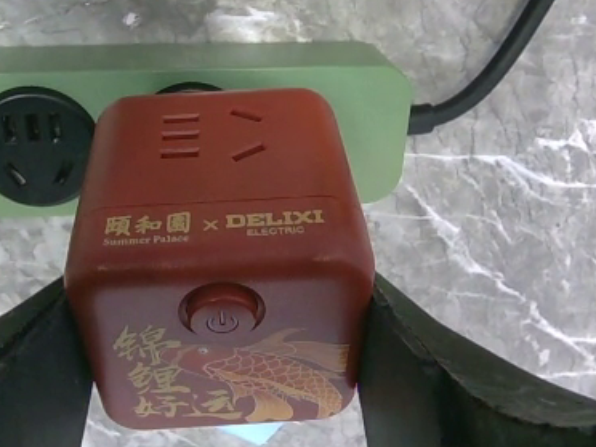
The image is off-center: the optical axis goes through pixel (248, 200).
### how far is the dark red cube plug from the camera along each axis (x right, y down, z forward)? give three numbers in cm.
(-0.5, 1.0, 10.9)

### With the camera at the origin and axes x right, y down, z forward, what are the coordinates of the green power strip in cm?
(-5.6, -3.4, 17.3)

